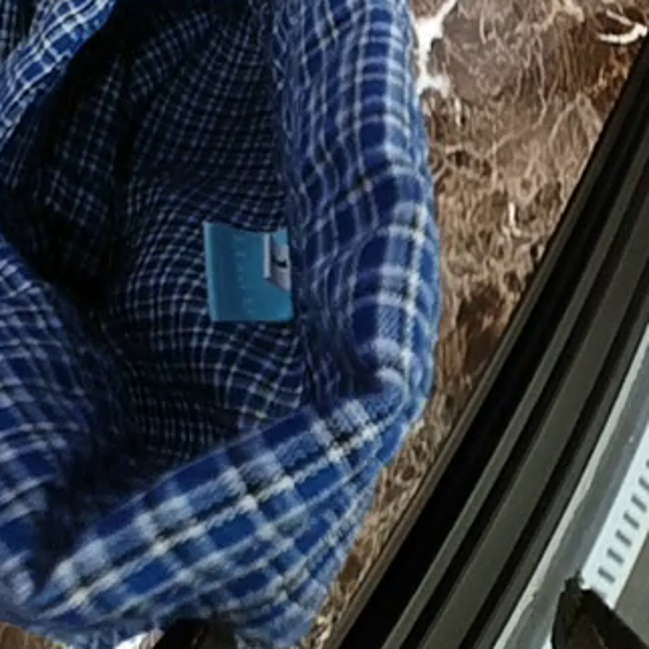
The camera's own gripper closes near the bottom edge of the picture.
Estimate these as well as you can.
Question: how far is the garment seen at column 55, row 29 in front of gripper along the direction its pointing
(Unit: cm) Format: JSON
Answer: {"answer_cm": 8.1}

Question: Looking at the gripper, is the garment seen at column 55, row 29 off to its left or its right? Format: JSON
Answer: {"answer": "left"}

